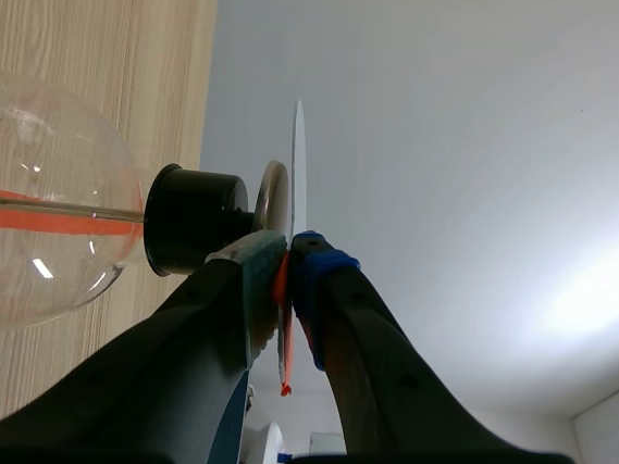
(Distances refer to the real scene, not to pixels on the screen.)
The distance separating the spot at 32,36 and the spot at 113,245 is roughly 174 mm.
The spot at 113,245 is farther from the camera than the spot at 116,366 by 72 mm.
The spot at 453,306 appears at a camera distance of 1623 mm.
From the viewpoint of this photo, the spot at 395,263 is 1446 mm away.
The distance between the lens and the spot at 366,160 is 1122 mm.
Checking the spot at 32,36 against the spot at 310,405, the farther from the camera turns out to be the spot at 310,405.
The 3D distance between the spot at 453,306 and the spot at 366,160 comes to 805 mm.
